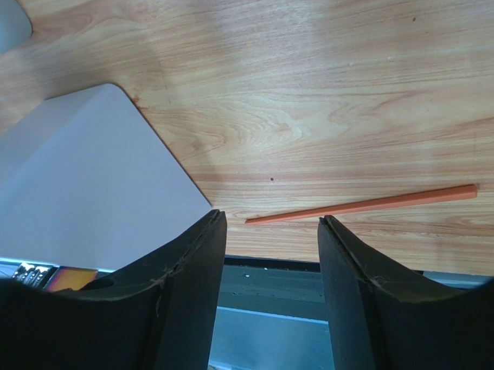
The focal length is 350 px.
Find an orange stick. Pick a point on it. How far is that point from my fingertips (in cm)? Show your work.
Where the fingertips would meet: pixel (271, 214), depth ≈ 14.9 cm
Orange stick: pixel (456, 193), depth ≈ 22.2 cm
Ahead = object depth - fingertip depth = 22.2 - 14.9 = 7.3 cm
Right of the fingertips ≈ 11.8 cm
Down from the fingertips ≈ -0.5 cm
Total distance = √(ahead² + right² + down²) = √(7.3² + 11.8² + (-0.5)²) = 13.9 cm
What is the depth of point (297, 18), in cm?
17.1
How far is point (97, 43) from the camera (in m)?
0.218
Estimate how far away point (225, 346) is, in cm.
69.2
